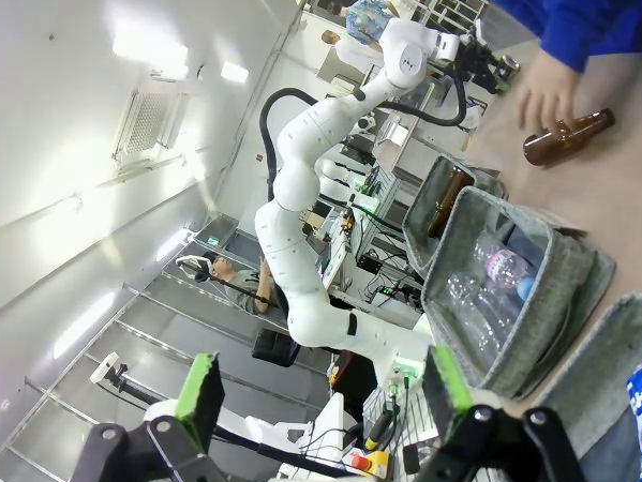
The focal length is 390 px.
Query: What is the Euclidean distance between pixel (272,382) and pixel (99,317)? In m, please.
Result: 1.88m or so.
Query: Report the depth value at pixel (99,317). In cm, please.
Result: Depth: 324cm.
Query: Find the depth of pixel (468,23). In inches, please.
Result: Pixel (468,23) sits about 137in away.
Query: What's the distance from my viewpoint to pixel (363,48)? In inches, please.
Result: The depth is 163in.
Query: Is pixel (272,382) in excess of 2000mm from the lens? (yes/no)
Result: Yes.
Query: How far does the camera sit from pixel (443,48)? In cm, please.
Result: Pixel (443,48) sits about 79cm away.
